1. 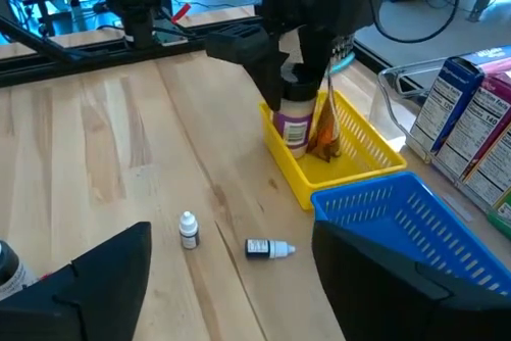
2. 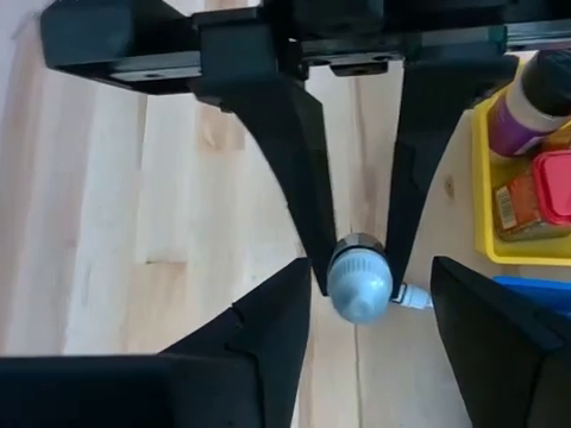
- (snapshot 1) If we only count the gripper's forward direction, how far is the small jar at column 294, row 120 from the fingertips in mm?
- Measured along the approach axis, the fingertips are short of the small jar at column 294, row 120 by 279 mm.
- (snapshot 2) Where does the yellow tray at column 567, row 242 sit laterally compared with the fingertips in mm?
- The left/right gap between the gripper fingers and the yellow tray at column 567, row 242 measures 166 mm right.
